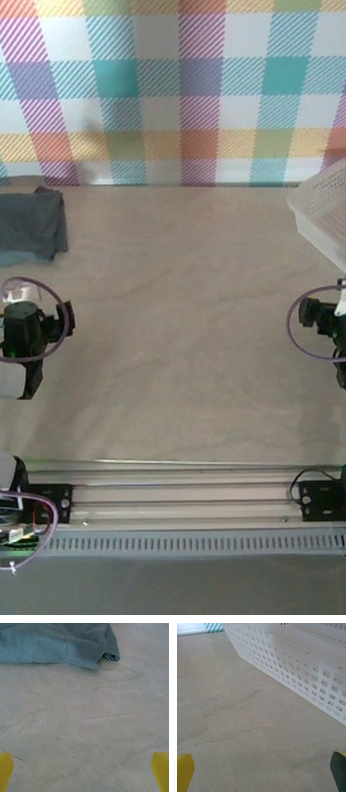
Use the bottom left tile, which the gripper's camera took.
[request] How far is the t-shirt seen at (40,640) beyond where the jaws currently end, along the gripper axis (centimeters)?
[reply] 15 centimeters
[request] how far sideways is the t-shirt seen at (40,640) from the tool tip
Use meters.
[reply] 0.06 meters to the left
